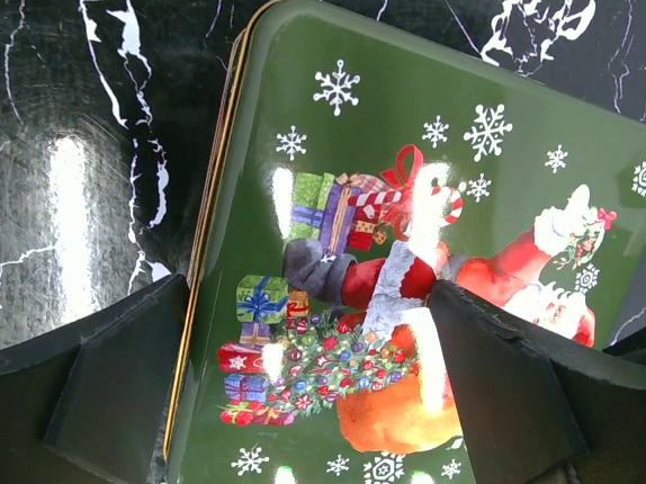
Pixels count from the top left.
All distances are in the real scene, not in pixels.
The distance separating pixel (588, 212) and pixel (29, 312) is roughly 22.2 cm.
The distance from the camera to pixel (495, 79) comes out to 13.6 cm.
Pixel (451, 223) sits 14.6 cm from the camera.
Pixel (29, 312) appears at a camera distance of 17.6 cm.
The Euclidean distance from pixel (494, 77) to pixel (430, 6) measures 6.7 cm.
